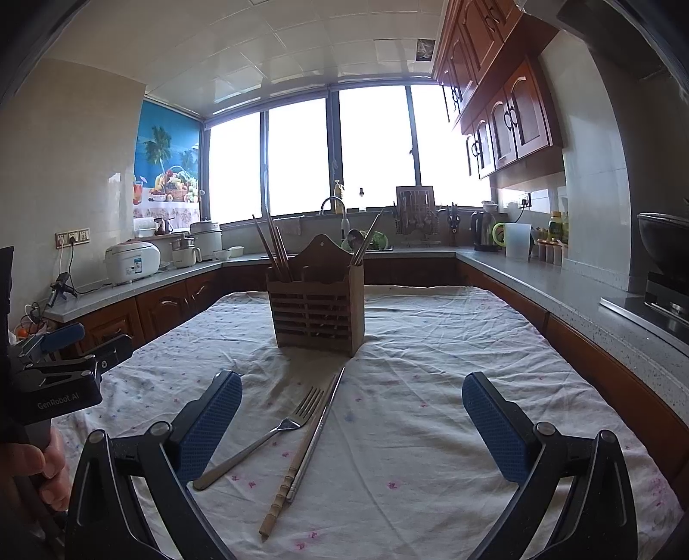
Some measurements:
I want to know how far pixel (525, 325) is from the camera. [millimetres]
444 mm
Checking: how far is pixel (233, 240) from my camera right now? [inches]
84.8 in
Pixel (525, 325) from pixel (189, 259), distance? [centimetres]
178.1 cm
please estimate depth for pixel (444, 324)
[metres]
0.498 m
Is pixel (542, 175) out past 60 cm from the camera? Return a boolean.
true
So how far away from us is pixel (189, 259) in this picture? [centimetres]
150.3 cm
